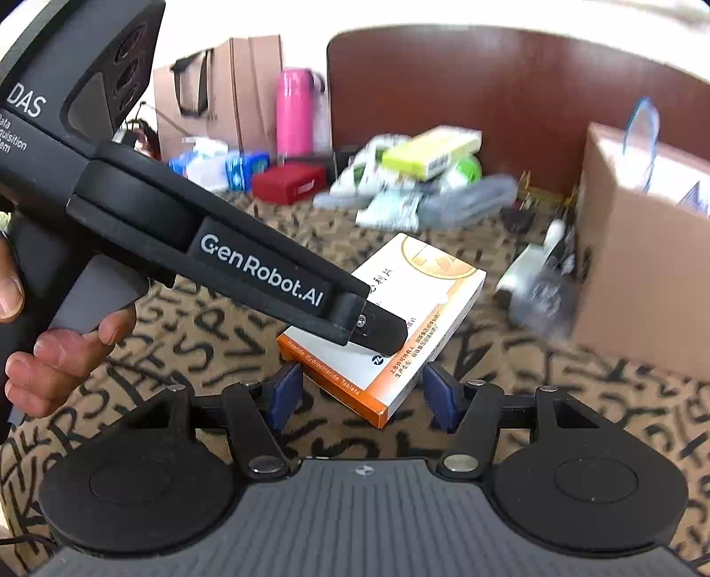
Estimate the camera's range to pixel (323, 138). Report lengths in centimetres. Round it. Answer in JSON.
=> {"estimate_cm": 54}
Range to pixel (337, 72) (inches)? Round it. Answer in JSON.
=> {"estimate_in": 18}
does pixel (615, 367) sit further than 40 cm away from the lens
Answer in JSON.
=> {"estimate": false}
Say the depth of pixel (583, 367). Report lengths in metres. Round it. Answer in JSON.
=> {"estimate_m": 0.18}
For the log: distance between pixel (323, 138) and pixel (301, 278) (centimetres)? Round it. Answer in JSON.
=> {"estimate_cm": 53}
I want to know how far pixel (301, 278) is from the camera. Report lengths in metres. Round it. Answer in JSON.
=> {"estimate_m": 0.09}
